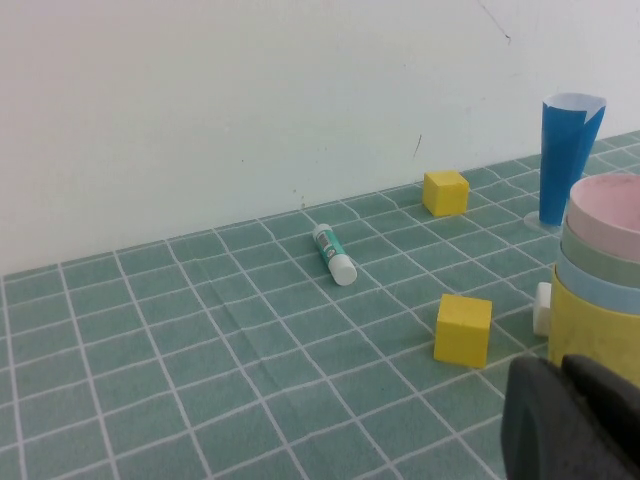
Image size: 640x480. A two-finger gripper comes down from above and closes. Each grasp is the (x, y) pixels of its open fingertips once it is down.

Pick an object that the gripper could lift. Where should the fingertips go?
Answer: [[422, 334], [502, 348]]

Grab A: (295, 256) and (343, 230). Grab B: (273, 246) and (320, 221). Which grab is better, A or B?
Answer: A

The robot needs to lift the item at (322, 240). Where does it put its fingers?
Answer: [[311, 261], [351, 254]]

